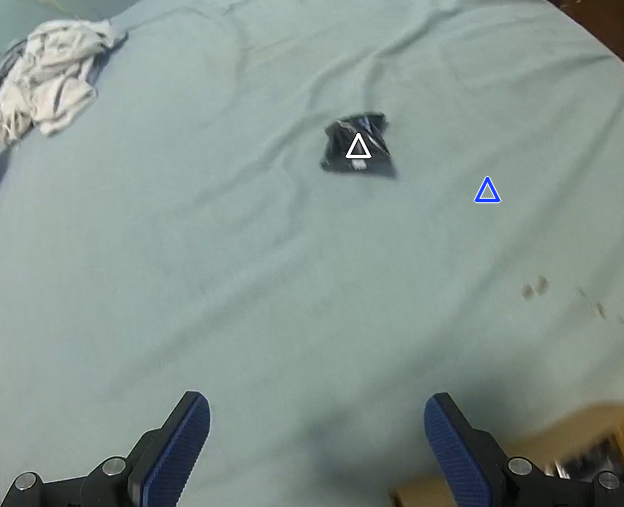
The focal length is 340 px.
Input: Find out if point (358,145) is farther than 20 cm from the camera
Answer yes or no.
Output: Yes
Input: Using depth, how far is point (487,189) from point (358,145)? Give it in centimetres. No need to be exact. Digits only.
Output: 11
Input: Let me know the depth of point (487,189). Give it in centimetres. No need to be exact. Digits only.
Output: 26
